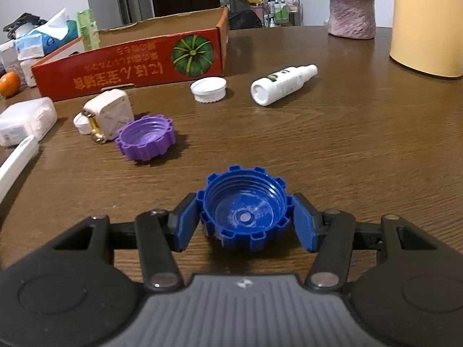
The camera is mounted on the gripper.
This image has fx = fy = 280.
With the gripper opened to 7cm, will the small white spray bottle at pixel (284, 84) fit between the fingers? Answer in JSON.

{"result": true}

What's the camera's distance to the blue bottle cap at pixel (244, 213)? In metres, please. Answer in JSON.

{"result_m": 0.139}

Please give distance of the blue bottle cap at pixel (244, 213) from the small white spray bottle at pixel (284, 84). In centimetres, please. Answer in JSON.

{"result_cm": 18.0}

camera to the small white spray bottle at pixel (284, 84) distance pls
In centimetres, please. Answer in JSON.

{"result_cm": 28.6}

